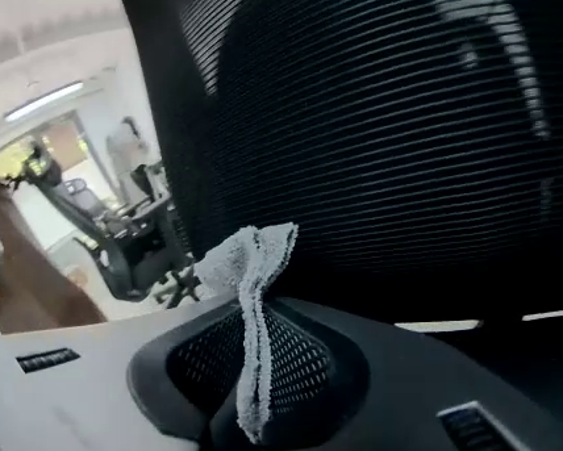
- the spot at (328, 329)–the spot at (303, 309) distance (centimeters): 1.7
- depth of the spot at (245, 338) (centimeters): 9.6
- range to the spot at (305, 329) (centimeters): 8.1
- depth of the spot at (258, 330) (centimeters): 9.6
- the spot at (328, 329) camera distance (centimeters): 7.9
- the spot at (303, 309) camera depth (centimeters): 9.4
- the spot at (330, 314) distance from lens (centimeters): 8.9
- 3D dist the spot at (245, 338) to the spot at (258, 330) (centimeters): 0.8
